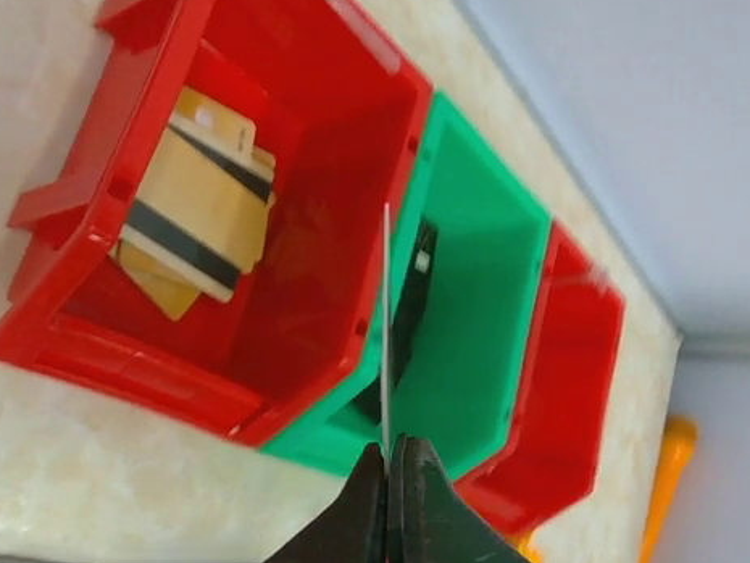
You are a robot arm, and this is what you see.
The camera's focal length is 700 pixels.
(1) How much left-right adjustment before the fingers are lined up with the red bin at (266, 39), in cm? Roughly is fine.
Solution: left by 6 centimeters
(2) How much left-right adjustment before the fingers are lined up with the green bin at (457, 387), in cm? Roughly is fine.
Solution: right by 3 centimeters
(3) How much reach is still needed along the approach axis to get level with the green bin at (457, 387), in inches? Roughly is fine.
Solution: 7 inches
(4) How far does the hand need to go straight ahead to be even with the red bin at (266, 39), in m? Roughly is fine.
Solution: 0.22 meters
